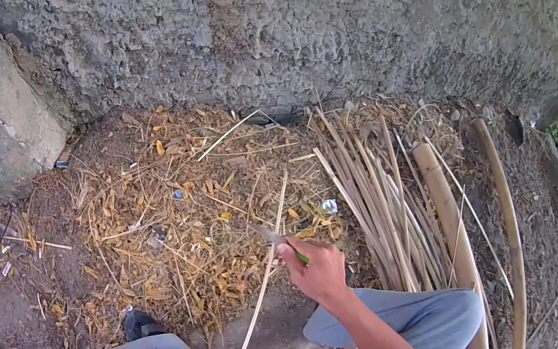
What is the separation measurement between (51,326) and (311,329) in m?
0.84

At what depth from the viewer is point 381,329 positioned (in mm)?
372

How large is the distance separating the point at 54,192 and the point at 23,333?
53.8 cm

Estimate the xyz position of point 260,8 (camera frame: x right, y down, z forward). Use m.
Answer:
(-0.024, -0.467, 0.699)

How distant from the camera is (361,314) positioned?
390 millimetres

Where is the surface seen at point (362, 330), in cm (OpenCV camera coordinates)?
(14.1, 22.9, 37.4)

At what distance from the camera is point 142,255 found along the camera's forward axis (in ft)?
2.47

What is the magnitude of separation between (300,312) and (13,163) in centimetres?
101.0

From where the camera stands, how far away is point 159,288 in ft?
2.38

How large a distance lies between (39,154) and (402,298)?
1125 mm

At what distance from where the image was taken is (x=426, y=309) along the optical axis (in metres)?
0.47

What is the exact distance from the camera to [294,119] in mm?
1153

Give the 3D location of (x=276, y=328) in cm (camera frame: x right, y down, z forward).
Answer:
(1.3, 43.9, 73.1)

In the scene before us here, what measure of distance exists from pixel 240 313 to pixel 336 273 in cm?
44.9

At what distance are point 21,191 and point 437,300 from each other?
4.245 feet

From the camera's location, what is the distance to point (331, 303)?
401mm

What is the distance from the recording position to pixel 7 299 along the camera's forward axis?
57.3 cm

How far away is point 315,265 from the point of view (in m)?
0.42
